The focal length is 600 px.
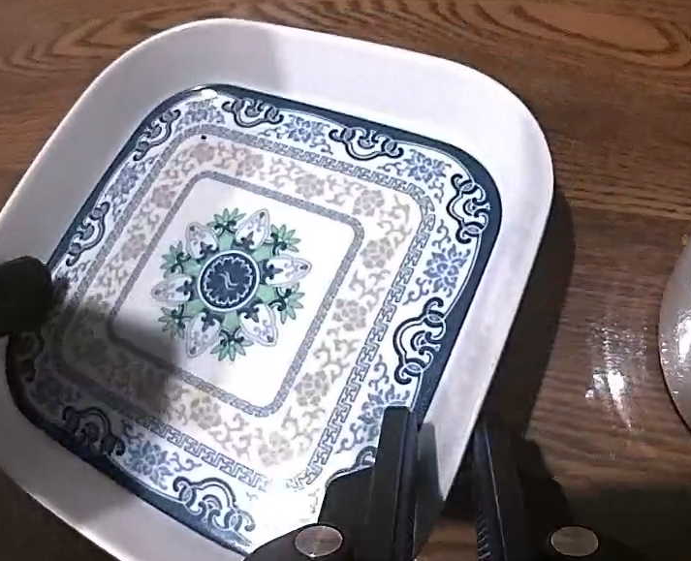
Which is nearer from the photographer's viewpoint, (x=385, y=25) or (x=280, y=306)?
(x=280, y=306)

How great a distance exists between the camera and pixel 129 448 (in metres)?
0.145

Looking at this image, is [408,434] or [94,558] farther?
[94,558]

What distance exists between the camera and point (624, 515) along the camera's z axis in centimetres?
13.3

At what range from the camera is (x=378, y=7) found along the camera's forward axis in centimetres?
21.0

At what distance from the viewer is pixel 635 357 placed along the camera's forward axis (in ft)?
0.483

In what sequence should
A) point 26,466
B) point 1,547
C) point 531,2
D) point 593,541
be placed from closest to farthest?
point 593,541 → point 26,466 → point 1,547 → point 531,2

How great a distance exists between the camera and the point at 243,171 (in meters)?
0.173

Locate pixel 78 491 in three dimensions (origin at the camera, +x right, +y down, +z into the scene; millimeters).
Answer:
(-71, 54, 137)

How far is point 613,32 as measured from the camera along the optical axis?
185 mm

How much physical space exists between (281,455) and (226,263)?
0.055 metres

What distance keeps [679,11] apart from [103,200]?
21.4cm

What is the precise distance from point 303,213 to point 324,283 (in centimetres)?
2.3

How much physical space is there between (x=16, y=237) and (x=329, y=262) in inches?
3.76

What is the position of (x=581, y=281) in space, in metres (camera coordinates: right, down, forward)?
(0.066, 0.000, 0.158)

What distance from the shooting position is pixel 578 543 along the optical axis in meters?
0.073

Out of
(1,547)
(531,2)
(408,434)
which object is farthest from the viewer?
(531,2)

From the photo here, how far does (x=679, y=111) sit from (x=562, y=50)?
4.6cm

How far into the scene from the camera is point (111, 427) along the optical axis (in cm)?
14.8

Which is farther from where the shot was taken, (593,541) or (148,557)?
(148,557)

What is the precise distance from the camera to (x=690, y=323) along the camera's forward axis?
0.350ft

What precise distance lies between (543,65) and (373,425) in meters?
0.132

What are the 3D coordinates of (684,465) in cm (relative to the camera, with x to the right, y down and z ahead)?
(8.8, 5.0, 13.4)
